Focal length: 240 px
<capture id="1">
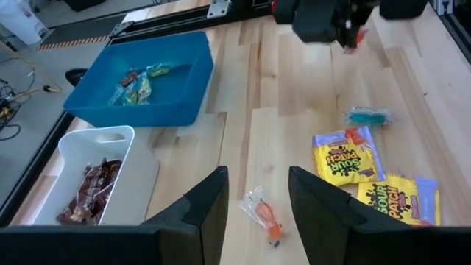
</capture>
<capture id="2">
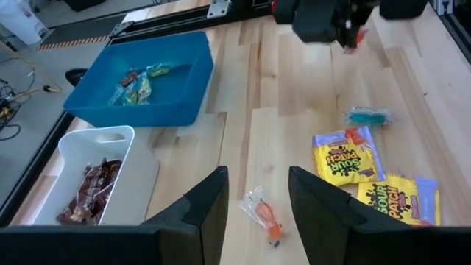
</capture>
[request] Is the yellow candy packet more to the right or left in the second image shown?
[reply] right
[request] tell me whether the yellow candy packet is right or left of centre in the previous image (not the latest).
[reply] right
